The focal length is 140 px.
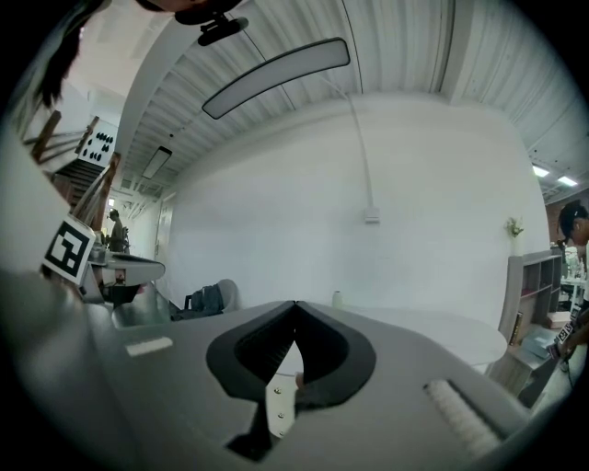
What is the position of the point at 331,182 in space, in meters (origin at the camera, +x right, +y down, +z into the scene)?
(0.242, -0.350, 0.951)

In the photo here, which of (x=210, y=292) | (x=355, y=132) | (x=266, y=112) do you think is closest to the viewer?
(x=355, y=132)

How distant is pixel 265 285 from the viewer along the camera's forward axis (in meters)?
1.04

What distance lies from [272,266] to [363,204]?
788 millimetres

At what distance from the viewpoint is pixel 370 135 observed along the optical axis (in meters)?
0.87

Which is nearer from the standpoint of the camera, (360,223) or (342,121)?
(360,223)

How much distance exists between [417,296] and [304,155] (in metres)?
1.30

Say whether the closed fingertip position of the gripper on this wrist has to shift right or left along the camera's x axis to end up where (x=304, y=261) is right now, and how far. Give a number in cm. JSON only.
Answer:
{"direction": "right", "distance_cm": 4.8}

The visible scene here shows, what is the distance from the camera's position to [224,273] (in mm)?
1246

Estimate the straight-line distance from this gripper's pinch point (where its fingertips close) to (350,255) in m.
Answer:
0.81

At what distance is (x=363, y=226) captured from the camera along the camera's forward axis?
0.83 metres

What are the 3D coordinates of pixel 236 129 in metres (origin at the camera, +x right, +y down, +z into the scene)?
(-0.784, -1.304, 1.448)

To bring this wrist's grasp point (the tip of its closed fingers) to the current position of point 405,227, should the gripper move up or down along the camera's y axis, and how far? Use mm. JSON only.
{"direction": "up", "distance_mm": 74}

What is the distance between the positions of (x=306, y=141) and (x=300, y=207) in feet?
2.03

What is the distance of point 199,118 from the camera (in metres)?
1.16

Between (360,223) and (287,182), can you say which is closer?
(360,223)

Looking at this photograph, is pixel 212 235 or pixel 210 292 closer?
pixel 210 292

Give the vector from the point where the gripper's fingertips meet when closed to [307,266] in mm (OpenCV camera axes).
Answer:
(73, 191, 828)

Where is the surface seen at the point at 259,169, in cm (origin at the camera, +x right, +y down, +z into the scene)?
(-38.1, -59.7, 125.3)

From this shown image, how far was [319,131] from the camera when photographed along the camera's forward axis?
41.42 inches

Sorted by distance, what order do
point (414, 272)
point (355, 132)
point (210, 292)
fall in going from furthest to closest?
point (210, 292) → point (355, 132) → point (414, 272)

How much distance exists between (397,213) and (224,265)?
1.52 metres

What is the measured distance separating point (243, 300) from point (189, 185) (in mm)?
2051

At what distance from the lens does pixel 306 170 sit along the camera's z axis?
1048 mm

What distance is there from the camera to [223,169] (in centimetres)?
150.8

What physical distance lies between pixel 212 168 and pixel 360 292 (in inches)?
85.84

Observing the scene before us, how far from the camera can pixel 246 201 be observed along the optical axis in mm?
1253
